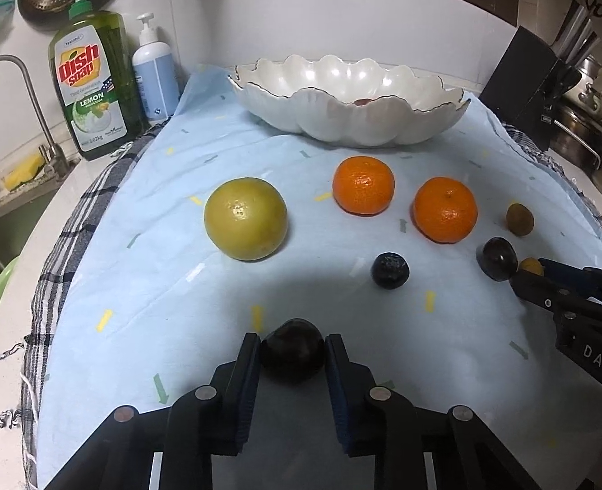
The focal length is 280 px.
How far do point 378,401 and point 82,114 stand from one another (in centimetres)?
43.3

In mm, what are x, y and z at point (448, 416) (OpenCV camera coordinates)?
(45, 50, 62)

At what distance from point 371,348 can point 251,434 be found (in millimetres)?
70

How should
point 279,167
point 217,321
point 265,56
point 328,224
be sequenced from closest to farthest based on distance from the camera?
point 217,321 < point 328,224 < point 279,167 < point 265,56

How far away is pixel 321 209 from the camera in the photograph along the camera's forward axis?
19.9 centimetres

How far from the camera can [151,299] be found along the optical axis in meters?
0.141

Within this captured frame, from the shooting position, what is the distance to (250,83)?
216 mm

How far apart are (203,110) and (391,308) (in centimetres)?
38.2

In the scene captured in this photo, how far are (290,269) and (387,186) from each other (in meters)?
0.088

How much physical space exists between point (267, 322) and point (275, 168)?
147 mm

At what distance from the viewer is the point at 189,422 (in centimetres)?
5.9

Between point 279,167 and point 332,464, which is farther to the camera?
point 279,167

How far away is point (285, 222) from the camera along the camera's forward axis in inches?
6.31

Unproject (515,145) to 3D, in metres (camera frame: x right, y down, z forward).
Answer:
(0.357, -0.176, 0.339)

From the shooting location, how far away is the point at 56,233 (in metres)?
0.195

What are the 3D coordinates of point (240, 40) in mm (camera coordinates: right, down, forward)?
(-92, -330, 349)

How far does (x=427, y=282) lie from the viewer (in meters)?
0.153

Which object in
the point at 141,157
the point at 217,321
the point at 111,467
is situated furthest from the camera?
the point at 141,157

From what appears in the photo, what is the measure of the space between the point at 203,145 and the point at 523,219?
0.321m

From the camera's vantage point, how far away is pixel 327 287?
0.496ft

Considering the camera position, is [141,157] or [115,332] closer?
[115,332]

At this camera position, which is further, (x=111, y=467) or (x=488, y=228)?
(x=488, y=228)

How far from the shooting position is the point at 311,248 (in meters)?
0.172
